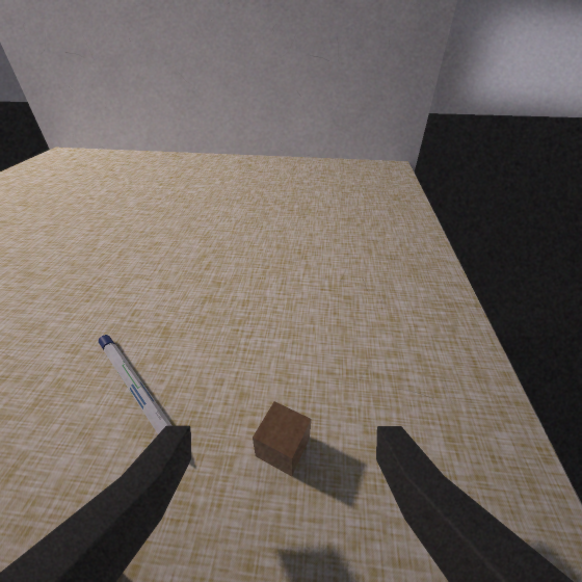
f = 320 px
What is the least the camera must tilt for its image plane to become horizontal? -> around 50 degrees
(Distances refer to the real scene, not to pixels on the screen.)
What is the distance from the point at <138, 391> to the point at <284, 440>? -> around 84 millimeters
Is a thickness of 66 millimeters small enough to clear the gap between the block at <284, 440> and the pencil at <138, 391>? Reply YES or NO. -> NO
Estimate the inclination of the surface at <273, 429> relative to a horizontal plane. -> around 0 degrees
